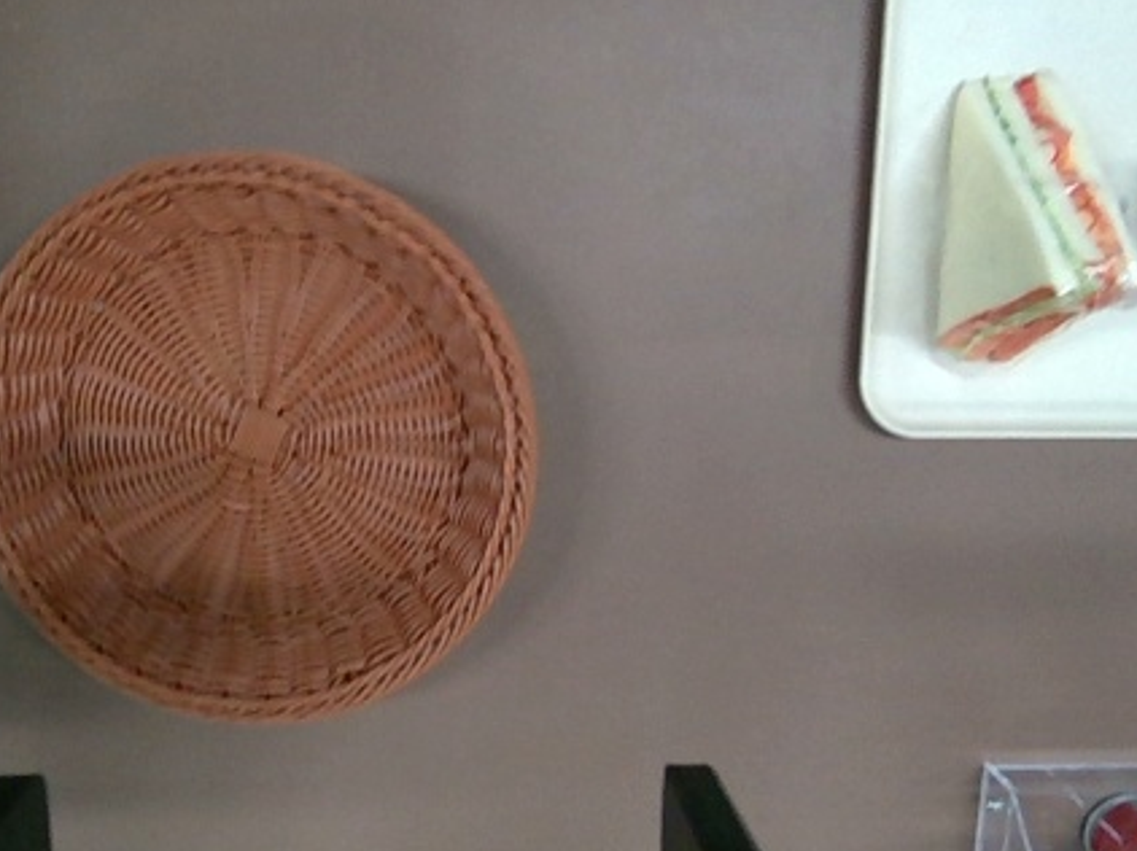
**Identify the smaller object in real life: the sandwich @ (x=1041, y=251) or the round basket @ (x=243, y=407).
a) the round basket
b) the sandwich**
b)

**Which horizontal direction in the frame leads the round basket @ (x=243, y=407) to the sandwich @ (x=1041, y=251)?
a) right
b) left**
a)

**The round basket @ (x=243, y=407) remains still. In the picture, must the sandwich @ (x=1041, y=251) travel down or up to get to it?
a) down
b) up**
a)

